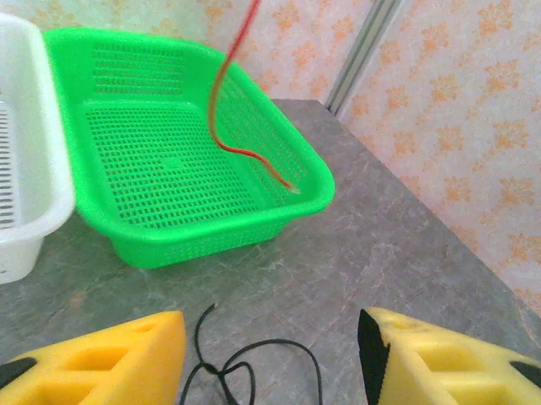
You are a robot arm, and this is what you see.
Along the gripper's pointing direction, how far is the fingertip plane from the green basket seen at (173,198), in centimeters? Number only. 29.7
How far forward of the tool tip is the white basket seen at (36,189), along the tool axis, in centimeters? Number only. 19.9
Please report the left/right offset of the green basket seen at (173,198) from the gripper. Measure in centimeters. left 11.9
Check whether the white basket seen at (36,189) lies right of the TCP. (yes/no) no
